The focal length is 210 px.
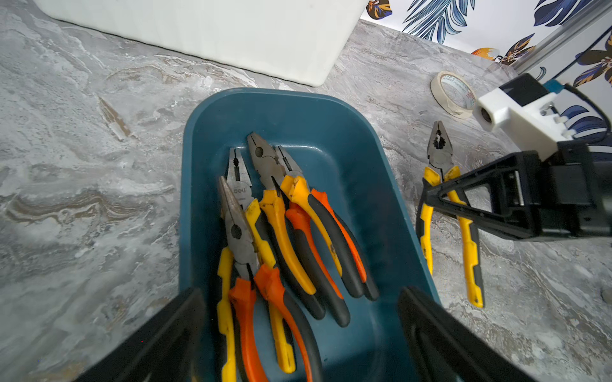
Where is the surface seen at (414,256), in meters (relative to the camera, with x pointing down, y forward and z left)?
(0.054, 0.161, -0.085)

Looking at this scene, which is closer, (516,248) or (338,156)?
(338,156)

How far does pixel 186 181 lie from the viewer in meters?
0.13

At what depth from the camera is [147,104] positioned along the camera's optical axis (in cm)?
21.4

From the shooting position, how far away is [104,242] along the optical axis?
15.9cm

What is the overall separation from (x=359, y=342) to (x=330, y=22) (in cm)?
27.9

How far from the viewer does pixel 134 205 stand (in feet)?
0.57

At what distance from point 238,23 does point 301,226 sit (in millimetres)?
197

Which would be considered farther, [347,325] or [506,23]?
[506,23]

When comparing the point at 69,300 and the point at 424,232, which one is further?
the point at 424,232

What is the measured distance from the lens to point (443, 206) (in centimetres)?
21.9

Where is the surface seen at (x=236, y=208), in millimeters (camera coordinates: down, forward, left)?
(20, 165, 51)

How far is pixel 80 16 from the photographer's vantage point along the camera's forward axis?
0.702 feet

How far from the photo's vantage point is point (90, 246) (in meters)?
0.15

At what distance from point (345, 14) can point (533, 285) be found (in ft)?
1.25

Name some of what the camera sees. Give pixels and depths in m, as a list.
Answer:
- tape roll [453,96]: 0.410 m
- box [331,132]: 0.229 m
- bench [82,166]: 0.175 m
- case [231,32]: 0.222 m

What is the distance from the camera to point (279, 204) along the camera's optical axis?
191 millimetres

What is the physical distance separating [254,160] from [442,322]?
7.00 inches
